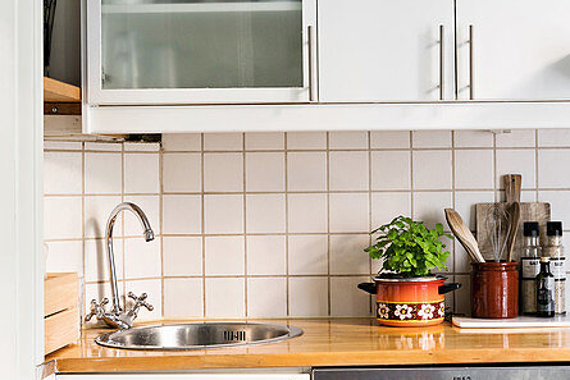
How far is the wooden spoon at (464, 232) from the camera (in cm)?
248.8
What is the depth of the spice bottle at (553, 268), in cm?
247.5
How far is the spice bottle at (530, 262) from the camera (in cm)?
248.6
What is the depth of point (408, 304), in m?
2.379
